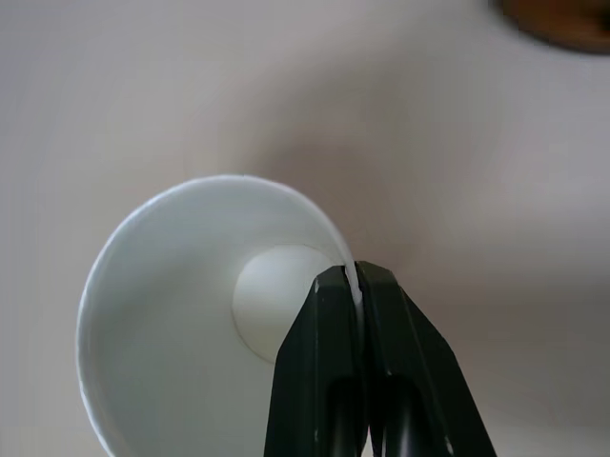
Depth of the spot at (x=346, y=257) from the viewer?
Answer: Around 3.4 in
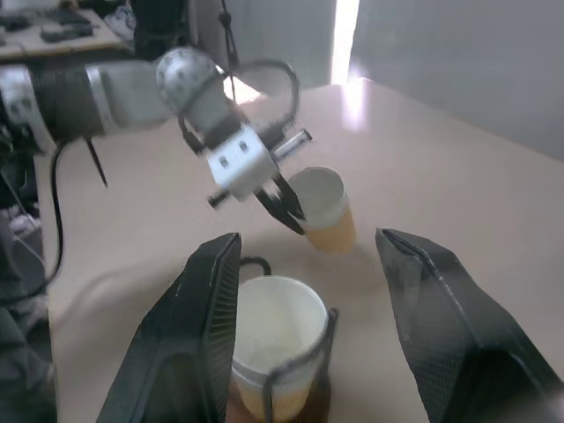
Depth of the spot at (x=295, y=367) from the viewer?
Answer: Around 8.3 in
